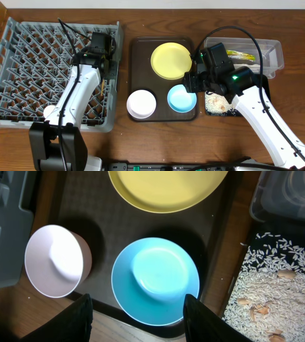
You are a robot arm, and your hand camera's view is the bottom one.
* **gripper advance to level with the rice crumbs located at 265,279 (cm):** 11.8
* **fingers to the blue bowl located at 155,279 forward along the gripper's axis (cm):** 15.0
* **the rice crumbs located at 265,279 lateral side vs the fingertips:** right
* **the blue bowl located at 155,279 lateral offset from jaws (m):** right by 0.030
